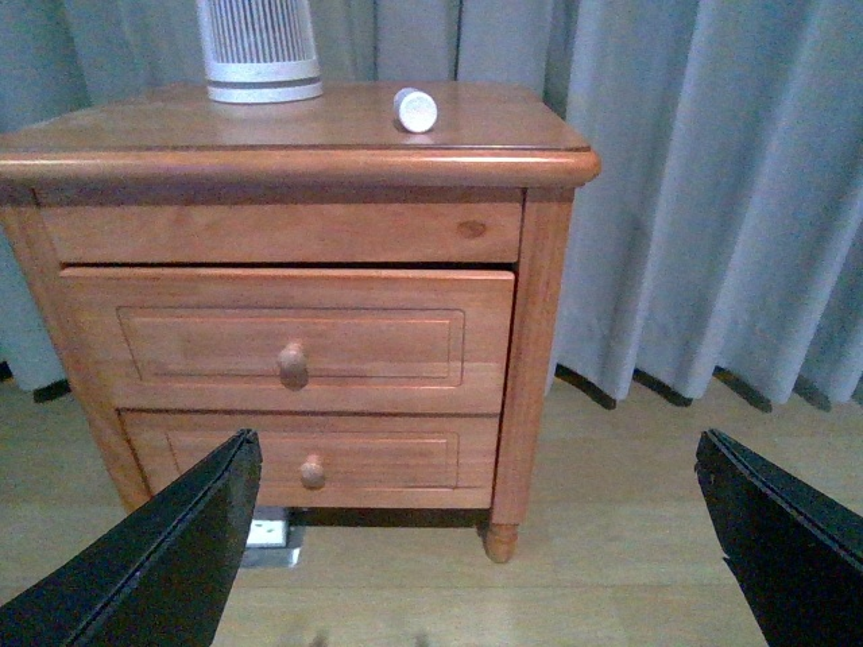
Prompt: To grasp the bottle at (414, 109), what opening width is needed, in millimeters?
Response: roughly 34 millimeters

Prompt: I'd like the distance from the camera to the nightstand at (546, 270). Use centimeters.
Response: Roughly 44.1 centimeters from the viewpoint.

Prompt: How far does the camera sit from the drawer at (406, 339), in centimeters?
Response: Roughly 46.6 centimeters from the viewpoint.

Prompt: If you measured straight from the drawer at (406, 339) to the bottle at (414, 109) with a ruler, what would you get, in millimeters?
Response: Approximately 186 millimeters.

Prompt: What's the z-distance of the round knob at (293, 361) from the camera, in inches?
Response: 18.6 inches.

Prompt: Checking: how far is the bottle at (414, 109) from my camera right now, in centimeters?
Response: I'd say 41.6 centimeters.

